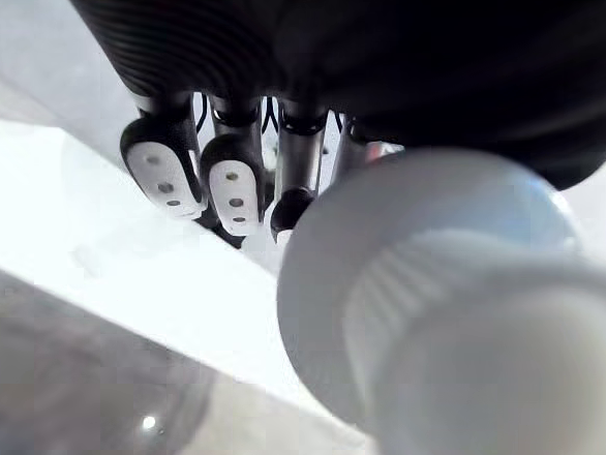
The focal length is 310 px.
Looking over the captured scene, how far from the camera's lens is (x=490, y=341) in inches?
2.09

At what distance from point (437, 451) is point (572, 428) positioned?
2.2 centimetres

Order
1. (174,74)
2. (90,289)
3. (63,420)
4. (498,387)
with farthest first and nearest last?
(90,289) → (63,420) → (174,74) → (498,387)

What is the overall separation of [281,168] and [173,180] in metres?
0.041

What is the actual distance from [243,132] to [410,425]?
0.284ft

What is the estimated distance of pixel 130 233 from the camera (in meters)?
0.352

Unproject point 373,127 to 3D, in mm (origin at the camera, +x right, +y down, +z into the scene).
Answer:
(15, -21, 66)

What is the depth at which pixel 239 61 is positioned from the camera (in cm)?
6.6

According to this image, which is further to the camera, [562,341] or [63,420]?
[63,420]

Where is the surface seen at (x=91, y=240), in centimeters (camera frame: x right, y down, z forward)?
(-21.2, 1.3, 31.6)

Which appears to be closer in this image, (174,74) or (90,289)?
(174,74)

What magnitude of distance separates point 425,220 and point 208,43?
0.180 feet

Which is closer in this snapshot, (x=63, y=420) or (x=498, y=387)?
(x=498, y=387)

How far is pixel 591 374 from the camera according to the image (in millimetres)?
49

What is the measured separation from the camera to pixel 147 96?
3.18 inches

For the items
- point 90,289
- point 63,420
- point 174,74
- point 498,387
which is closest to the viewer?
point 498,387

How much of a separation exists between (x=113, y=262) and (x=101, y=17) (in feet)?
1.047

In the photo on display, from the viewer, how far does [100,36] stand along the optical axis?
64 millimetres

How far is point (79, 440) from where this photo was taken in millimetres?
201

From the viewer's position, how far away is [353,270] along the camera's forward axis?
7.3cm

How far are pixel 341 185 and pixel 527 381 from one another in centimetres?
5.1

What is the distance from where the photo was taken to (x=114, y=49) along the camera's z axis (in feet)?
0.215

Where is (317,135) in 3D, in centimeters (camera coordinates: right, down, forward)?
(0.5, -3.1, 10.6)
